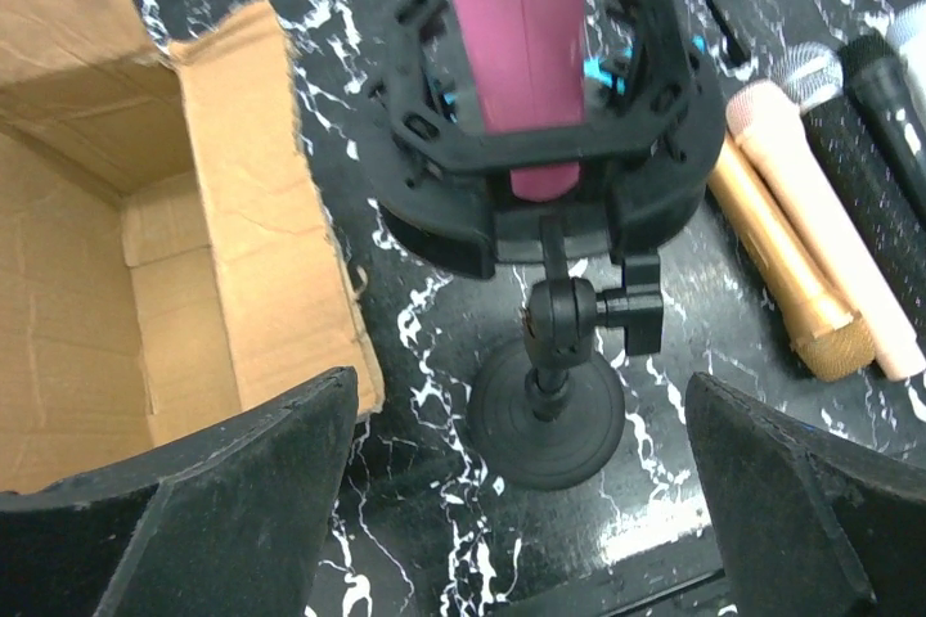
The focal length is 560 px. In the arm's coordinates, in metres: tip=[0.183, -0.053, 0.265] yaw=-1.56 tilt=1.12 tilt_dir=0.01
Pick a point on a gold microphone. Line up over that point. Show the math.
Gold microphone: at (823, 321)
Going straight down, the gripper lands at: (522, 425)
Error right in the image ≈ 0.200 m
Error up in the image ≈ 0.063 m
Image right, in the arm's axes = (cos(yaw), sin(yaw)) = (cos(-1.56), sin(-1.56)) = (0.011, -1.000)
Image up, in the arm's axes = (-sin(yaw), cos(yaw)) = (1.000, 0.011)
Move = error right * image right + error up * image up = 0.200 * (0.011, -1.000) + 0.063 * (1.000, 0.011) = (0.065, -0.199) m
Target = tip + move = (0.183, -0.053) + (0.065, -0.199) = (0.248, -0.252) m
Length of the move = sqrt(0.065^2 + (-0.199)^2) = 0.209 m
Lined up already (within 0.02 m)? 0.209 >= 0.02, so no
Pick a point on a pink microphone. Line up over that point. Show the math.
Pink microphone: at (535, 97)
Going straight down, the gripper lands at: (522, 425)
Error right in the image ≈ 0.005 m
Error up in the image ≈ 0.079 m
Image right, in the arm's axes = (cos(yaw), sin(yaw)) = (cos(-1.56), sin(-1.56)) = (0.011, -1.000)
Image up, in the arm's axes = (-sin(yaw), cos(yaw)) = (1.000, 0.011)
Move = error right * image right + error up * image up = 0.005 * (0.011, -1.000) + 0.079 * (1.000, 0.011) = (0.079, -0.004) m
Target = tip + move = (0.183, -0.053) + (0.079, -0.004) = (0.262, -0.057) m
Length of the move = sqrt(0.079^2 + (-0.004)^2) = 0.079 m
Lined up already (within 0.02 m)? 0.079 >= 0.02, so no
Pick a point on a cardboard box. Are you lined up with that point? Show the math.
Cardboard box: at (175, 309)
Going straight down, the gripper lands at: (522, 425)
Error right in the image ≈ -0.261 m
Error up in the image ≈ 0.086 m
Image right, in the arm's axes = (cos(yaw), sin(yaw)) = (cos(-1.56), sin(-1.56)) = (0.011, -1.000)
Image up, in the arm's axes = (-sin(yaw), cos(yaw)) = (1.000, 0.011)
Move = error right * image right + error up * image up = -0.261 * (0.011, -1.000) + 0.086 * (1.000, 0.011) = (0.083, 0.262) m
Target = tip + move = (0.183, -0.053) + (0.083, 0.262) = (0.266, 0.209) m
Length of the move = sqrt(0.083^2 + 0.262^2) = 0.275 m
Lined up (within 0.02 m)? 0.275 >= 0.02, so no
